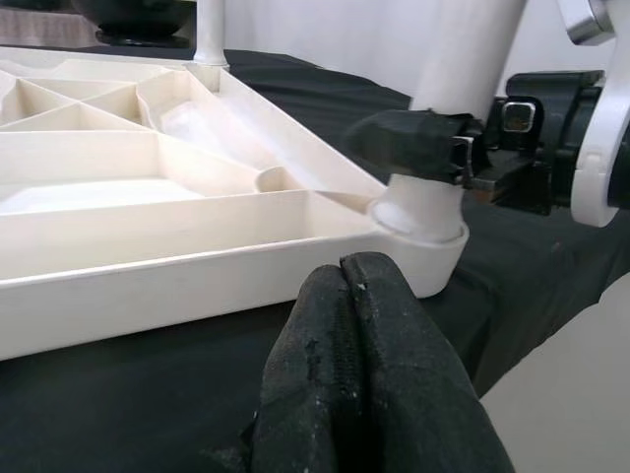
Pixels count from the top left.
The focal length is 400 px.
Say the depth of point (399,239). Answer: The depth is 19.6 cm.
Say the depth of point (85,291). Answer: The depth is 13.8 cm.
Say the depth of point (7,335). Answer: The depth is 13.5 cm.
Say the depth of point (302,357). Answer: The depth is 6.4 cm.
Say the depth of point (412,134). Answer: The depth is 17.9 cm.
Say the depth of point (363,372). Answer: The depth is 6.3 cm.
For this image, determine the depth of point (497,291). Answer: Roughly 24.9 cm from the viewpoint.
